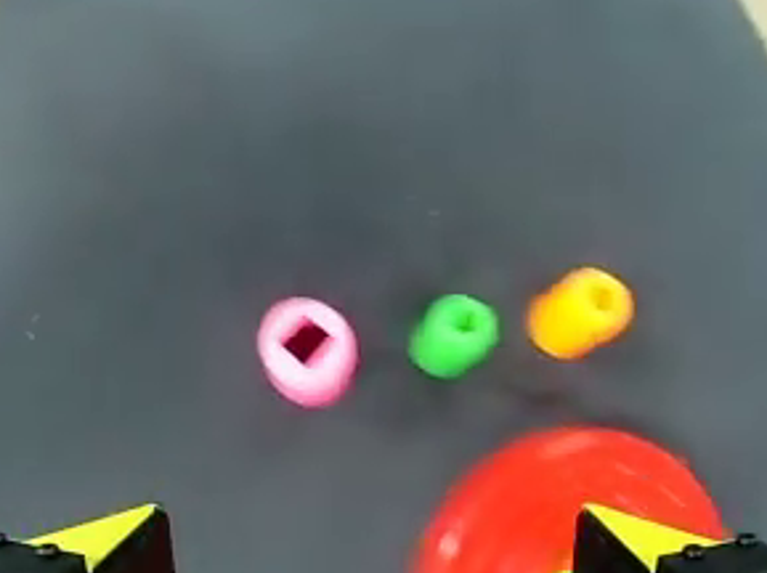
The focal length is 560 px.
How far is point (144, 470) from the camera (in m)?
0.246
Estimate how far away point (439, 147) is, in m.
0.308
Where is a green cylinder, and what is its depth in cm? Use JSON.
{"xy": [457, 335], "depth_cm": 22.6}
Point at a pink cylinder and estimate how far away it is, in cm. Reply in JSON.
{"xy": [309, 351], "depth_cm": 23.1}
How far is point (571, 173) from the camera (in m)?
0.312
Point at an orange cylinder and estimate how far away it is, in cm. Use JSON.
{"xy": [579, 311], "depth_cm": 24.2}
